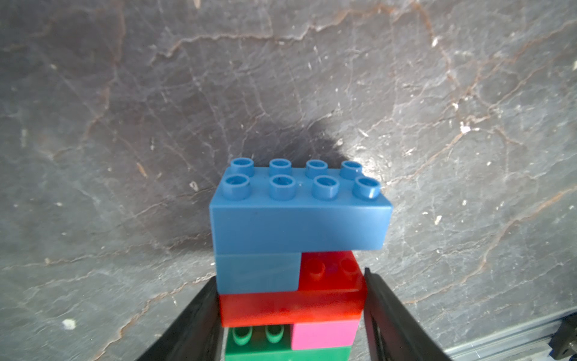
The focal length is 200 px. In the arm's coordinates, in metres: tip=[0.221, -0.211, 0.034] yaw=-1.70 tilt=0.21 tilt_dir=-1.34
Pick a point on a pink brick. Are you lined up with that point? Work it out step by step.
Pink brick: pixel (333, 334)
Going straight down, the gripper lands at: (291, 290)
Gap right in the picture: about 0.017 m
Gap up in the picture: about -0.013 m
Picture right, in the arm's axes = (cos(yaw), sin(yaw)) = (cos(-1.70), sin(-1.70)) = (-0.129, -0.992)
Picture up, in the arm's axes = (-sin(yaw), cos(yaw)) = (0.992, -0.129)
Move = gap right * picture right + gap up * picture up = 0.017 * (-0.129, -0.992) + (-0.013) * (0.992, -0.129) = (-0.015, -0.015) m
New position = tip + move = (0.221, -0.211) + (-0.015, -0.015) = (0.206, -0.226) m
Distance to move = sqrt((-0.015)^2 + (-0.015)^2) = 0.021 m
Lined up (within 0.02 m)? 0.021 >= 0.02, so no
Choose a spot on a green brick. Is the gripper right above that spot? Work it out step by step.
Green brick: pixel (259, 350)
Going straight down, the gripper lands at: (291, 290)
Gap right in the picture: about -0.017 m
Gap up in the picture: about -0.016 m
Picture right, in the arm's axes = (cos(yaw), sin(yaw)) = (cos(-1.70), sin(-1.70)) = (-0.129, -0.992)
Picture up, in the arm's axes = (-sin(yaw), cos(yaw)) = (0.992, -0.129)
Move = gap right * picture right + gap up * picture up = -0.017 * (-0.129, -0.992) + (-0.016) * (0.992, -0.129) = (-0.014, 0.019) m
New position = tip + move = (0.221, -0.211) + (-0.014, 0.019) = (0.207, -0.192) m
Distance to move = sqrt((-0.014)^2 + 0.019^2) = 0.024 m
Lined up (within 0.02 m)? 0.024 >= 0.02, so no
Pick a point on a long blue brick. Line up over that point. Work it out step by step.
Long blue brick: pixel (313, 222)
Going straight down, the gripper lands at: (291, 290)
Gap right in the picture: about 0.005 m
Gap up in the picture: about 0.043 m
Picture right, in the arm's axes = (cos(yaw), sin(yaw)) = (cos(-1.70), sin(-1.70)) = (-0.129, -0.992)
Picture up, in the arm's axes = (-sin(yaw), cos(yaw)) = (0.992, -0.129)
Move = gap right * picture right + gap up * picture up = 0.005 * (-0.129, -0.992) + 0.043 * (0.992, -0.129) = (0.042, -0.011) m
New position = tip + move = (0.221, -0.211) + (0.042, -0.011) = (0.263, -0.222) m
Distance to move = sqrt(0.042^2 + (-0.011)^2) = 0.043 m
Lined up before the move (within 0.02 m)? 0.043 >= 0.02, so no
